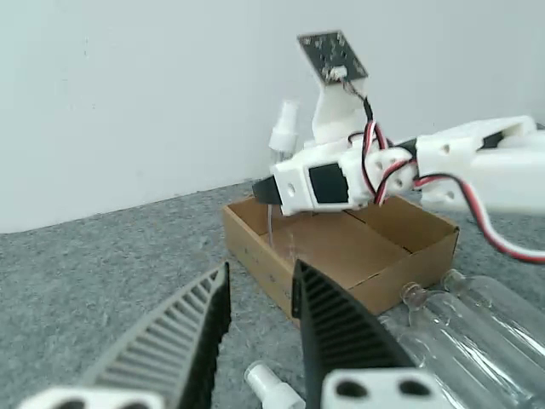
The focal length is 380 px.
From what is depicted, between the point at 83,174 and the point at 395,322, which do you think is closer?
the point at 395,322

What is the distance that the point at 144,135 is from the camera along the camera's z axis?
45.2 cm

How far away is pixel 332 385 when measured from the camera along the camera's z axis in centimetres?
7.5

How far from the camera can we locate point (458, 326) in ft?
0.964

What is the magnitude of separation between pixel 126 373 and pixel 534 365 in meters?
0.292

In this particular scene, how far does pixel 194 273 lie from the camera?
36.8 cm

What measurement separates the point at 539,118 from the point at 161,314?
0.877 metres

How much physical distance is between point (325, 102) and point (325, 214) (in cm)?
19.7

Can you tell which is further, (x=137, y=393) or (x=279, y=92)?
(x=279, y=92)

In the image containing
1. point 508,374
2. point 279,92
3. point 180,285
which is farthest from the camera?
point 279,92

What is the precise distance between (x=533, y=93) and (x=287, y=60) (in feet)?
1.694

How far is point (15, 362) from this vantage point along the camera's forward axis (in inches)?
11.29

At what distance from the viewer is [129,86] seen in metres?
0.421

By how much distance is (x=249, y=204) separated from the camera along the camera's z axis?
39.0 centimetres

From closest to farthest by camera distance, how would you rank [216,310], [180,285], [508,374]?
[216,310] < [508,374] < [180,285]

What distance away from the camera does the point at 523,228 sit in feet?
1.394

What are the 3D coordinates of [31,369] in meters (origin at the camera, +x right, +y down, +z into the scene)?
(-0.176, 0.119, 0.281)

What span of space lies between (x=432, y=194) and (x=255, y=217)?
0.676ft

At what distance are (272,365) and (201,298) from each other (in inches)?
7.70

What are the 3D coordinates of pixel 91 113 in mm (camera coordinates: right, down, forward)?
(-194, -100, 418)

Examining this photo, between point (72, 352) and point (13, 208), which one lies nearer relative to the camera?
point (72, 352)

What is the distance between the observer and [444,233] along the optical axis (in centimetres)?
33.5

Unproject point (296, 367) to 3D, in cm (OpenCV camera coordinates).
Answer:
(1.8, 11.5, 27.5)
